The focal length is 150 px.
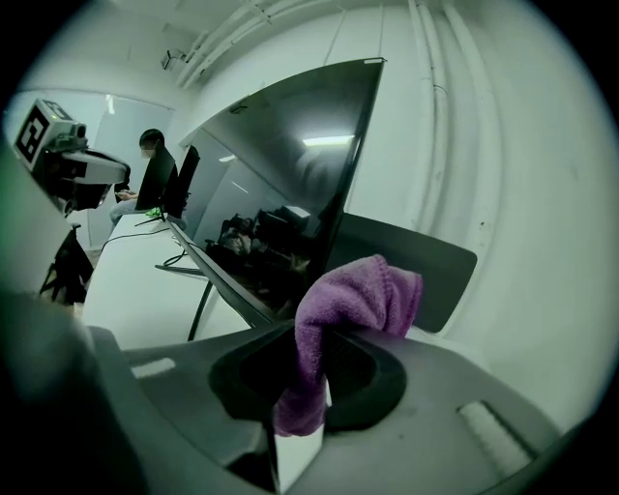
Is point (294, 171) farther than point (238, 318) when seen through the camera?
No

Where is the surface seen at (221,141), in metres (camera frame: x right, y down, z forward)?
(-0.186, -0.226, 0.245)

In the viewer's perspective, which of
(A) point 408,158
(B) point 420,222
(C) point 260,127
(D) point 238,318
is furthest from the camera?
(A) point 408,158

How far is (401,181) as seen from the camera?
420 millimetres

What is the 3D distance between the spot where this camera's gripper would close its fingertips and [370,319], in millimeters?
53

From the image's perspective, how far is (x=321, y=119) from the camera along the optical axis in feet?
0.42

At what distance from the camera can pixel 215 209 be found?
0.695 ft

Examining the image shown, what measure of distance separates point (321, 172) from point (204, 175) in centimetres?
28.8

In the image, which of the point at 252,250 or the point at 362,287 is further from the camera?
the point at 252,250

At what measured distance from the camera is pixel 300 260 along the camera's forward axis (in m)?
0.13

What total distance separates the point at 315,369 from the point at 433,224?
49.5cm

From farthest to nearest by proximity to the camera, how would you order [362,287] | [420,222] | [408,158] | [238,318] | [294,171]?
1. [408,158]
2. [420,222]
3. [238,318]
4. [294,171]
5. [362,287]

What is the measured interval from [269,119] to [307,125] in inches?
3.28

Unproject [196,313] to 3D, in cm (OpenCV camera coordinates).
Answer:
(-22.6, 13.5, 23.9)

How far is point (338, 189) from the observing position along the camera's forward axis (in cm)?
11.4

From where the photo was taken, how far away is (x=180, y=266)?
375 millimetres

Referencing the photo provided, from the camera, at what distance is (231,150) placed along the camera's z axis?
212 mm

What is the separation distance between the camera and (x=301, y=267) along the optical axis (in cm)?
12.6

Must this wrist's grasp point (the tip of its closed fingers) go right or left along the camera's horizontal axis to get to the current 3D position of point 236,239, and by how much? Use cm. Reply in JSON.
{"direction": "left", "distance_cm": 8.3}

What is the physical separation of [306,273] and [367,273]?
5.3 centimetres

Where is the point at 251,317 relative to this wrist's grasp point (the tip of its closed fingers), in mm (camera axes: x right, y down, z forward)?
(-55, 24, 39)

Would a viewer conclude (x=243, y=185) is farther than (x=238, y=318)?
No

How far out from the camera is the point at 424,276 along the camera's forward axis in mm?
309

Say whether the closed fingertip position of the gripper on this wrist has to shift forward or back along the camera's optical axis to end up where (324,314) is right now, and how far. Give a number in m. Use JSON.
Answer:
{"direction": "back", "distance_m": 0.020}

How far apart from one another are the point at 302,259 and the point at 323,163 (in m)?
0.09

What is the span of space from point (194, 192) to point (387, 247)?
49.2 cm

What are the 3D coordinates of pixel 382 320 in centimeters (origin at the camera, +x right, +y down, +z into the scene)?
(4.7, 4.7, 8.2)
